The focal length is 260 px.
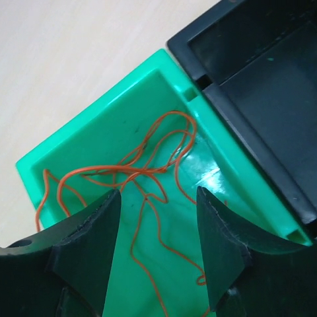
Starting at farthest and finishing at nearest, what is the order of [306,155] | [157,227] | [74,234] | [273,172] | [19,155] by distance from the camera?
[19,155]
[157,227]
[306,155]
[273,172]
[74,234]

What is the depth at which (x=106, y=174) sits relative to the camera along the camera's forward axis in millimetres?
213

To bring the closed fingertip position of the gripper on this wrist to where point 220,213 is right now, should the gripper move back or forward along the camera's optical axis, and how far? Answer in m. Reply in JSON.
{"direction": "back", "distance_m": 0.048}

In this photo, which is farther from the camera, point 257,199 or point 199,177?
point 199,177

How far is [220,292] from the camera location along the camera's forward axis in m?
0.083

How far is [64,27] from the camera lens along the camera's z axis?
277 millimetres

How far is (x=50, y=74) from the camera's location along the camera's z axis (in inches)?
10.75

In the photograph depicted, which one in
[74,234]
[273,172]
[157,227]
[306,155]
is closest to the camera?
[74,234]

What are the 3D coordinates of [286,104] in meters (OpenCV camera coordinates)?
(0.097, -0.041, 0.194)

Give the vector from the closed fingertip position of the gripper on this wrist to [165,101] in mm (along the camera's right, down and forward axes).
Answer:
(5, -59, 29)

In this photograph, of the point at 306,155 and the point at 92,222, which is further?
the point at 306,155

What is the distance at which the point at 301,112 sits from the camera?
0.625ft

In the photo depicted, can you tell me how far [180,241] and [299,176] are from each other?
102mm

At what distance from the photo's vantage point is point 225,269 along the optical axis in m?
0.074

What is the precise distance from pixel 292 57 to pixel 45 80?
23.4 centimetres

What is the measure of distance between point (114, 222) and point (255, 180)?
7.2 centimetres

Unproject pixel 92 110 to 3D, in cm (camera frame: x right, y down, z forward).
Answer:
(-3.9, -2.9, 15.7)

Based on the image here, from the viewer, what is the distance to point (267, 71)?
20.1 centimetres

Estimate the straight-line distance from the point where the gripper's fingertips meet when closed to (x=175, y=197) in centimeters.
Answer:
6.4

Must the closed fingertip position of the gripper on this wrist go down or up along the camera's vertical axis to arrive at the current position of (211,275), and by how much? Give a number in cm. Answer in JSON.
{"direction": "down", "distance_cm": 2.5}

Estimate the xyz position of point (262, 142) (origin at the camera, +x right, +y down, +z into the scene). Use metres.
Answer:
(0.051, -0.008, 0.126)

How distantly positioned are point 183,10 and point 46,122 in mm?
170

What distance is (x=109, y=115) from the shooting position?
6.31 inches

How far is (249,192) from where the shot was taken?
0.126 meters

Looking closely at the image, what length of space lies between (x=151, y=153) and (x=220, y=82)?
0.080 metres

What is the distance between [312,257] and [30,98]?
29.8 cm

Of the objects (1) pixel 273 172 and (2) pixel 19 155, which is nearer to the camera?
(1) pixel 273 172
